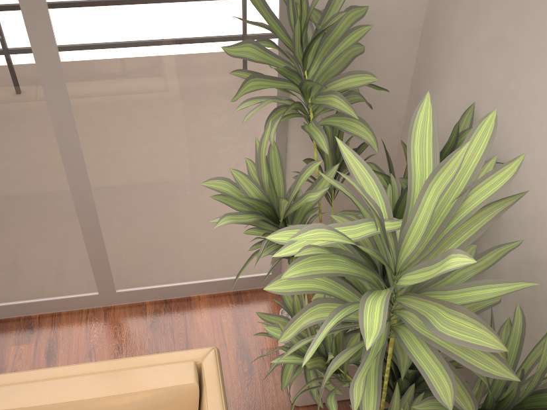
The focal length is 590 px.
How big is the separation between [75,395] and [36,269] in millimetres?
1315

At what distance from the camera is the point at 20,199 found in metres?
2.86

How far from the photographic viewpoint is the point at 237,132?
9.39 ft

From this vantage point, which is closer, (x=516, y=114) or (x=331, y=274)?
(x=331, y=274)

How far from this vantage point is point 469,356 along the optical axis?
48.5 inches

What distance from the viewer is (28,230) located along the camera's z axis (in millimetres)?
2987

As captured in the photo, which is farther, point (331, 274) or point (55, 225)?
point (55, 225)

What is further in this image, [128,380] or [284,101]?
[284,101]

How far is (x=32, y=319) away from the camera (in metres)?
3.35

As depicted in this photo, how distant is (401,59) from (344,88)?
847 mm

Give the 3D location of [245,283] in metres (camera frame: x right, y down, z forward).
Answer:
(-0.17, 0.48, 3.52)

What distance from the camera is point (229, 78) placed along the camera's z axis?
8.79 ft

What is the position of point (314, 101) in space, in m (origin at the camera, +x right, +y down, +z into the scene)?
(0.15, -0.37, 2.18)

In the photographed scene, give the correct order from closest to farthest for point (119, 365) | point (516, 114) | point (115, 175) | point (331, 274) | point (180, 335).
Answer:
point (331, 274) → point (516, 114) → point (119, 365) → point (115, 175) → point (180, 335)

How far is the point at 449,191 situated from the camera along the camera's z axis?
117cm

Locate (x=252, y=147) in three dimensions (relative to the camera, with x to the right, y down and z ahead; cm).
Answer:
(-10, -28, 293)

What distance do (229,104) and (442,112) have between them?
95 cm

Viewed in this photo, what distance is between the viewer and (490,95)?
2.18 meters

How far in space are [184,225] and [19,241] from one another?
85 centimetres

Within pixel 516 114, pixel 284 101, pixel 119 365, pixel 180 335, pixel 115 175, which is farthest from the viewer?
pixel 180 335

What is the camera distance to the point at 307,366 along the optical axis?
1619 mm

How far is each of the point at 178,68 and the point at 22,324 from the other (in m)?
1.80

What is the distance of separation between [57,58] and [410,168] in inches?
70.9
